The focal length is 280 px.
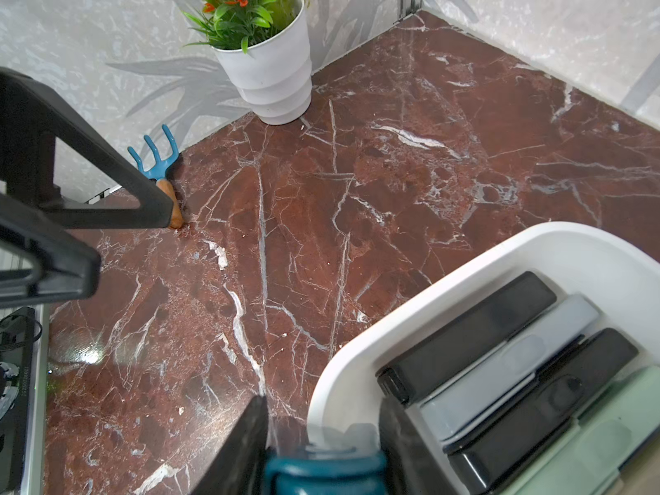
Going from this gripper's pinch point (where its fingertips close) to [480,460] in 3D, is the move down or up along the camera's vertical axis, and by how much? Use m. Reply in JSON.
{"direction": "down", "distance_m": 0.066}

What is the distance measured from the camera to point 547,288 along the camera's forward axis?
21.1 centimetres

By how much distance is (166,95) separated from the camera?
0.457 metres

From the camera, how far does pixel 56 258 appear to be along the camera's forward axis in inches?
3.06

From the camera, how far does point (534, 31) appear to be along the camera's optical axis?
0.389 metres

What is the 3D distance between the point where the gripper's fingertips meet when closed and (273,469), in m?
0.025

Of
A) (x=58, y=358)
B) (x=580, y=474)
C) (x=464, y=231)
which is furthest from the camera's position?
(x=58, y=358)

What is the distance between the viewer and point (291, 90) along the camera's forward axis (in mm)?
376

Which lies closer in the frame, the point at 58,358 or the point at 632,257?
the point at 632,257

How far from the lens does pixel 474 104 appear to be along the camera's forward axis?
0.366 meters

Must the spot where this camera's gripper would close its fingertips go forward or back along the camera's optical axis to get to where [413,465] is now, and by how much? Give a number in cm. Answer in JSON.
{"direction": "back", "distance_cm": 2.9}

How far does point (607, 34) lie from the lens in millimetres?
327

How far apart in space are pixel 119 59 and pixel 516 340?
0.579 metres

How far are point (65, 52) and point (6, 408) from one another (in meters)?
0.419

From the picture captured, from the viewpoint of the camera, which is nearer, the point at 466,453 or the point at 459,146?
the point at 466,453

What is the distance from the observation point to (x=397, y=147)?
360mm

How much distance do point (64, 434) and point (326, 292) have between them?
30.2 centimetres

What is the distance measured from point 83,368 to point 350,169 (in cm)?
38.1

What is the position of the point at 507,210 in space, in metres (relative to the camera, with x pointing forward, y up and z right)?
(0.293, 0.035, 0.182)

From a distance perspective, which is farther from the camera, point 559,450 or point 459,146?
point 459,146

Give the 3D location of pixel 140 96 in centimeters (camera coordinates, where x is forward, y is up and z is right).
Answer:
(44.1, 22.8, -30.8)

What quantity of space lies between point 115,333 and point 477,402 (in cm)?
37.2

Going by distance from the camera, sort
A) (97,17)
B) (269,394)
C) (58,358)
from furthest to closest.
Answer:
(97,17) → (58,358) → (269,394)

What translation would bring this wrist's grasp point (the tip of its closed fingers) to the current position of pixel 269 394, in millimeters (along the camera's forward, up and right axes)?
(161, -76, -54)

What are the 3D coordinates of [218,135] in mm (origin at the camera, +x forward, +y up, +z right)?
(446, 170, -182)

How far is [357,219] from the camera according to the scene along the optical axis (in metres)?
0.323

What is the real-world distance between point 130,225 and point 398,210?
254 millimetres
